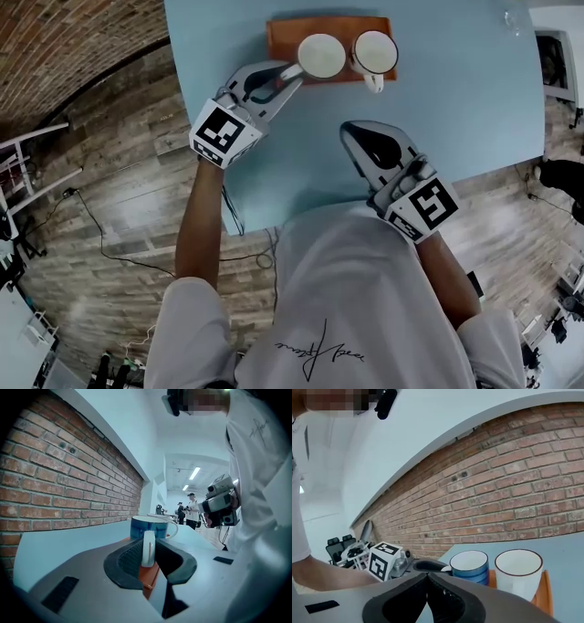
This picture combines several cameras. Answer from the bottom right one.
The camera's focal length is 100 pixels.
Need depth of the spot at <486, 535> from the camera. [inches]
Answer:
22.1 inches
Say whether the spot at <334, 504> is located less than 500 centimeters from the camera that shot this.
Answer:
yep
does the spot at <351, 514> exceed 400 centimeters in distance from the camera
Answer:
nope
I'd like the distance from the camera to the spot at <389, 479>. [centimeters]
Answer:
84.0 centimeters
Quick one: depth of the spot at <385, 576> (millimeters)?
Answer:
158 millimeters
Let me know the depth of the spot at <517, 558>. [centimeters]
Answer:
14.1 centimeters
